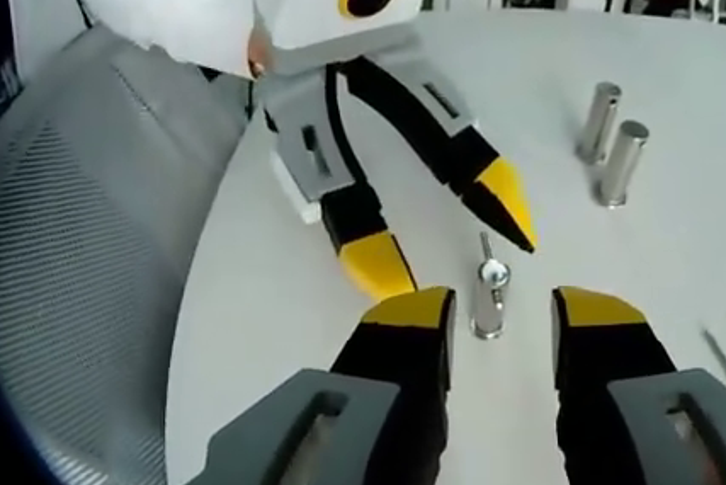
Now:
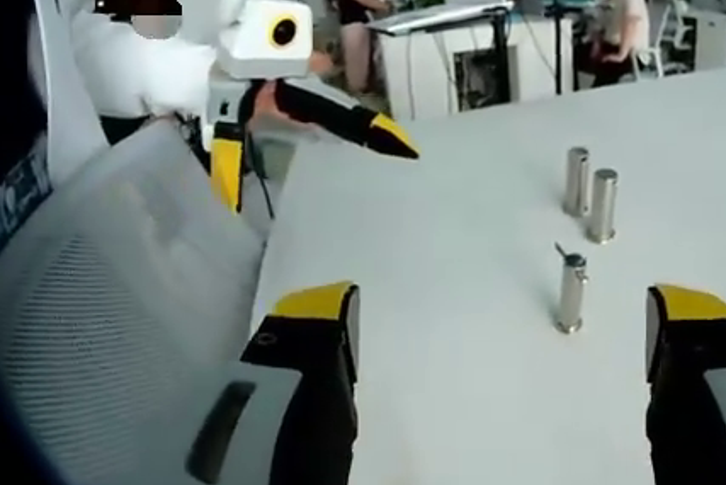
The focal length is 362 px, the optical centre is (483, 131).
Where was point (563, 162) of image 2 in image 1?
[590, 96]
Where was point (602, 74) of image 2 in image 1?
[657, 1]
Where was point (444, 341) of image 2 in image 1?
hidden
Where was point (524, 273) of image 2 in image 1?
hidden
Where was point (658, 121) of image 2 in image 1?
[706, 74]
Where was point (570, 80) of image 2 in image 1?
[622, 1]
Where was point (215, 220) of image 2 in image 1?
[193, 107]
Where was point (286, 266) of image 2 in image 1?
[259, 162]
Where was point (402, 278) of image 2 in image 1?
hidden
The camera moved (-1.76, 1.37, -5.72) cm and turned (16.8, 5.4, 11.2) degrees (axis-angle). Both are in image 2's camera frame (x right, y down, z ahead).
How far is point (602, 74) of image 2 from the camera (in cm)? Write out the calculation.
Match in image 1: (657, 1)
Lens distortion: too large to triangulate
Estimated depth: about 221.2 cm
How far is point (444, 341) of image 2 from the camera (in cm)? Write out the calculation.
Match in image 1: hidden, so can't triangulate
Estimated depth: about 21.0 cm
